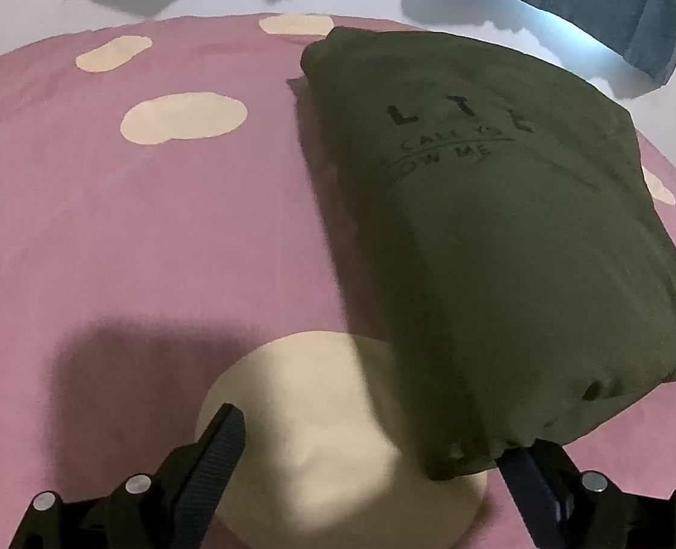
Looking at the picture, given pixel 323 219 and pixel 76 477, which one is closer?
pixel 76 477

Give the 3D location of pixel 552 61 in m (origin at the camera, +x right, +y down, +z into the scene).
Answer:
(0.543, -0.585, 0.734)

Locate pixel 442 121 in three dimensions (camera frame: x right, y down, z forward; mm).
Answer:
(44, -68, 147)

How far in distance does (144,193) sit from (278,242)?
8.9 cm

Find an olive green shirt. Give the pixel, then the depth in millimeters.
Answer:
[482, 222], 112 millimeters

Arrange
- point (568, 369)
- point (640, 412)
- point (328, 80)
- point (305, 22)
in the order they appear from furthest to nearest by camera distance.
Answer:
point (305, 22) → point (328, 80) → point (640, 412) → point (568, 369)

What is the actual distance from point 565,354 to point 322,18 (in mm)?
564

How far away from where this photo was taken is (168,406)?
0.12 m

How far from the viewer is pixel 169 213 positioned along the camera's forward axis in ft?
0.59

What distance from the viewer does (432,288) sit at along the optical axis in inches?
4.46

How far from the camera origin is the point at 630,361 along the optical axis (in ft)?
0.27

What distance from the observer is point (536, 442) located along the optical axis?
7.8 centimetres

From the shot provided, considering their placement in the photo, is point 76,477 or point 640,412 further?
point 640,412

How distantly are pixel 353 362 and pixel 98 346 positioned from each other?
10.5cm

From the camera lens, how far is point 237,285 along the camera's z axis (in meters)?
0.16

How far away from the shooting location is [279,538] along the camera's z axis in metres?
0.09

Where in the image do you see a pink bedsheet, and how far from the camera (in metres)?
[91,222], 0.169 metres

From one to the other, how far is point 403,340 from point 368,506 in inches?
2.28

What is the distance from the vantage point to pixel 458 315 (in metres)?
0.10
